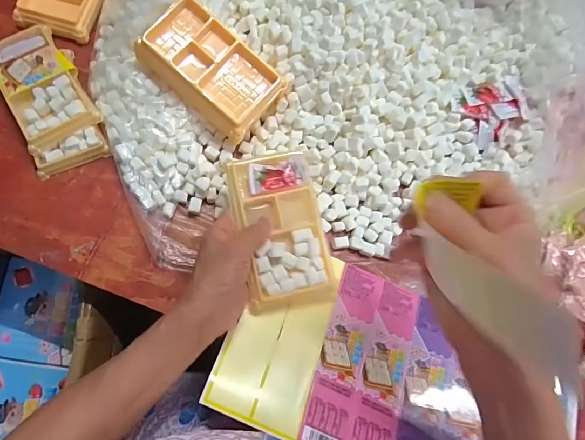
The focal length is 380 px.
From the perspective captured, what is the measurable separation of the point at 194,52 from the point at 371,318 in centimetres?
31.7

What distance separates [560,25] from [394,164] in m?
0.27

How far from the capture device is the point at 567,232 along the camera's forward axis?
1.529ft

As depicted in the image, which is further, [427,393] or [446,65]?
[446,65]

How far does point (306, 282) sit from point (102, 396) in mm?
189

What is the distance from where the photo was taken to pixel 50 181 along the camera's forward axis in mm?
371

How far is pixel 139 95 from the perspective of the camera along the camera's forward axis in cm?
38.5

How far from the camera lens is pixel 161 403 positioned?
16.18 inches

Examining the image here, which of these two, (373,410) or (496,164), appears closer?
(373,410)

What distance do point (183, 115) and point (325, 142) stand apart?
0.503 ft

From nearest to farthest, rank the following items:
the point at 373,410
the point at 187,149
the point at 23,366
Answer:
the point at 373,410, the point at 187,149, the point at 23,366

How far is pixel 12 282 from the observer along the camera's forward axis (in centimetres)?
54.5

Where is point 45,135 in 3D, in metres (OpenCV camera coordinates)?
(-0.249, -0.084, 0.356)

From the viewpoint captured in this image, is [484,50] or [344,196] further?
[484,50]

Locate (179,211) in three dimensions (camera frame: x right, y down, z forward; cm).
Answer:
(-11.9, -0.8, 38.8)

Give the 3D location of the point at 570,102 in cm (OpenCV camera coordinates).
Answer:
(30.9, -13.3, 47.9)

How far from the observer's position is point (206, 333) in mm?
301

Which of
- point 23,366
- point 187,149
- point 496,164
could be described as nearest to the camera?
point 187,149

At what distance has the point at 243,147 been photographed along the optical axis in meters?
0.41

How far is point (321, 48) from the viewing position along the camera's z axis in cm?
41.3

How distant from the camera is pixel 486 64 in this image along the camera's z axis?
0.48m

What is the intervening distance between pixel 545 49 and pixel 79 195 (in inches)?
21.81

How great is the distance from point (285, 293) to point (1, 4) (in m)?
0.47
